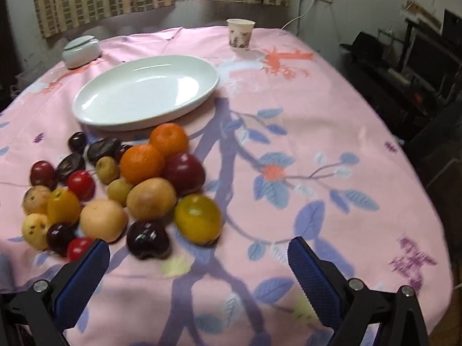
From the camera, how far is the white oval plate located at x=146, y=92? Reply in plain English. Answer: 35.4 cm or so.
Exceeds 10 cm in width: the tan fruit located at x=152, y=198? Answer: No.
